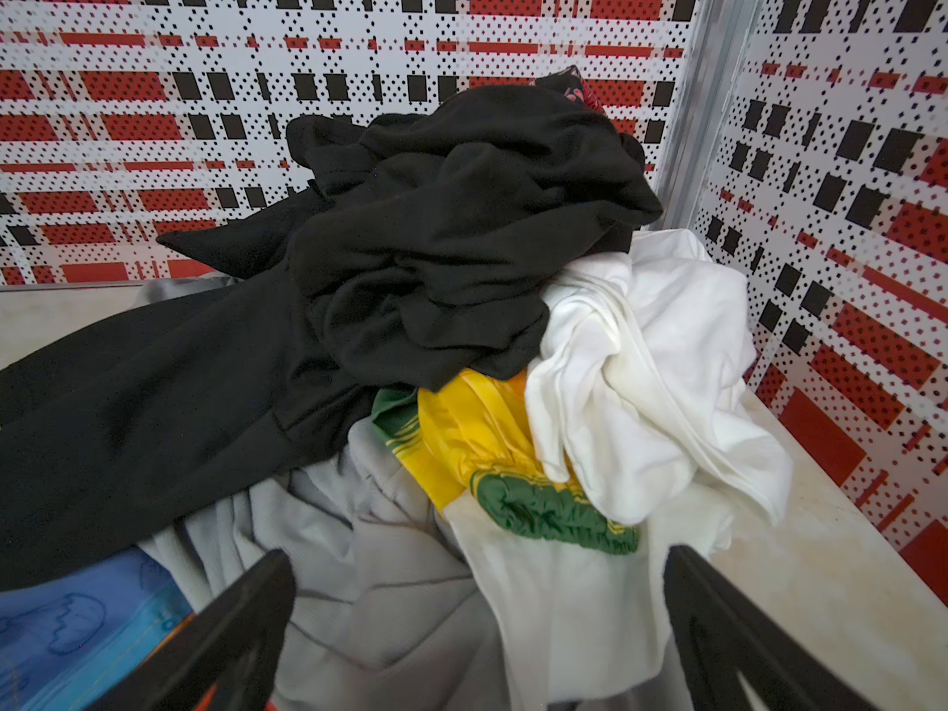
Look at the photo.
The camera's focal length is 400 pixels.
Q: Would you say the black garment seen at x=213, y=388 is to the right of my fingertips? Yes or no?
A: No.
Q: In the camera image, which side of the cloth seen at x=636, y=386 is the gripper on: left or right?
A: left
